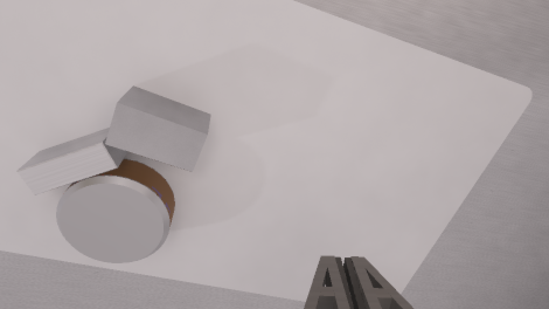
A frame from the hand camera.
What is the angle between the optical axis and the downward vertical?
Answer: 29 deg
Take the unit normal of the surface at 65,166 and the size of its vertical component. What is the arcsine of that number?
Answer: 90 deg
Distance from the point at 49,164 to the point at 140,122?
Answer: 7.7 centimeters
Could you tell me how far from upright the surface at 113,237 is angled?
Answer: 90 deg
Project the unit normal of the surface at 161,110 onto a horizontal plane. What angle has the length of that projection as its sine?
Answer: 90 deg
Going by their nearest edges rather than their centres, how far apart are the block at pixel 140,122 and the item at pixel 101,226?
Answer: 2.6 centimeters
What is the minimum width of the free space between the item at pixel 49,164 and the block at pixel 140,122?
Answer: 0.5 centimeters
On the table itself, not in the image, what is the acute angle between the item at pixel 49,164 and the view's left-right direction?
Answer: 17 deg
